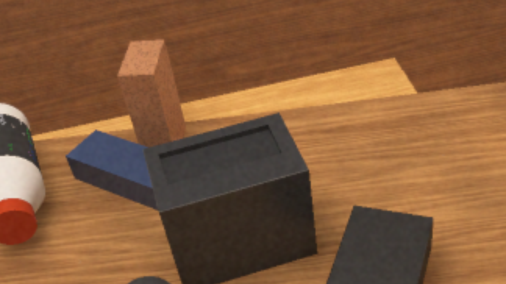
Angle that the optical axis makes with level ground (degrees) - 39 degrees
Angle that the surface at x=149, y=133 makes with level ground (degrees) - 90 degrees
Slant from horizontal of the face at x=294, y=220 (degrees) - 90 degrees
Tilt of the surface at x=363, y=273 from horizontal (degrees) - 0 degrees
